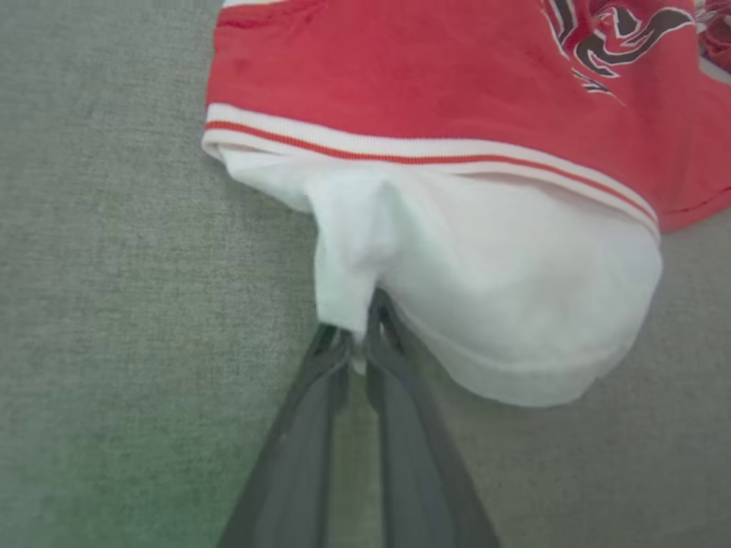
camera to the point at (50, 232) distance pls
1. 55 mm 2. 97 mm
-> 2. 97 mm
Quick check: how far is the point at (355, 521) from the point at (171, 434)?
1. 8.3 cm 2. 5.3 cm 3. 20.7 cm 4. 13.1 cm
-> 2. 5.3 cm
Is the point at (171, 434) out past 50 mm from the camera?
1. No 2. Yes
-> 2. Yes
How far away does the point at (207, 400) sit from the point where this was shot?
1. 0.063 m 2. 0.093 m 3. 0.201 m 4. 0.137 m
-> 2. 0.093 m
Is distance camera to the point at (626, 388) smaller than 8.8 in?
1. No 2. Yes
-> 2. Yes
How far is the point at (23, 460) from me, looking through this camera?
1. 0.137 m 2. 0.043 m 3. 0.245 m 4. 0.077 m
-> 4. 0.077 m
